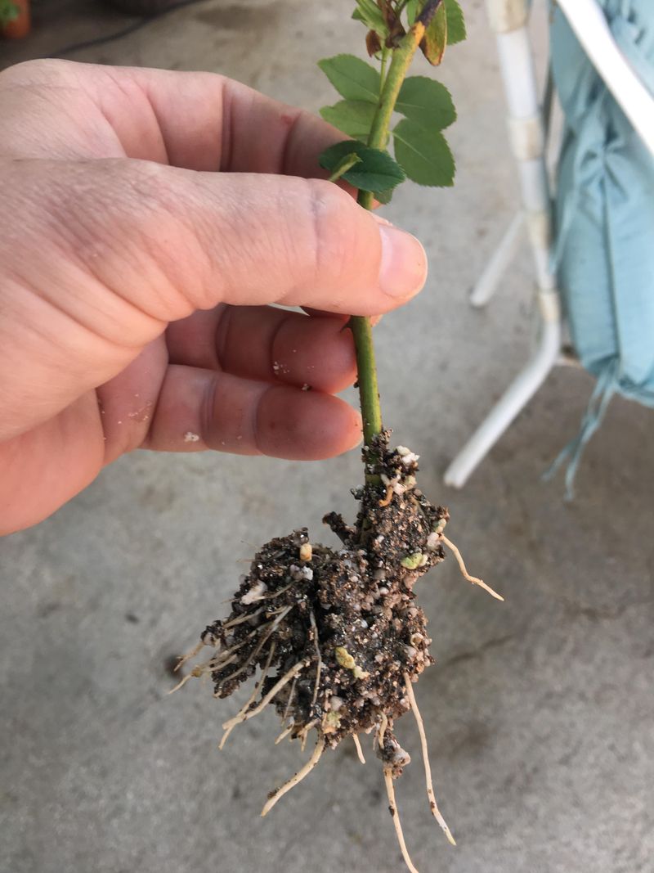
What is the distance between the camera and the green stem?
[A] 662 millimeters
[B] 383 millimeters
[C] 128 millimeters
[D] 221 millimeters
Answer: D
Tell which is farther away: the surface at (638,249) or the green leaf located at (367,167).
[A] the green leaf located at (367,167)
[B] the surface at (638,249)
Answer: B
Is the gap between the camera and the dark brown soil smaller than 160 millimeters?
[A] No
[B] Yes
Answer: A
Taking depth into account, what's the distance between the green stem located at (367,203) and the surface at (638,249)?
[A] 610 millimeters
[B] 153 millimeters
[C] 77 millimeters
[D] 305 millimeters
Answer: C
The surface at (235,641) closer than the surface at (145,209)?
[A] Yes
[B] No
Answer: B
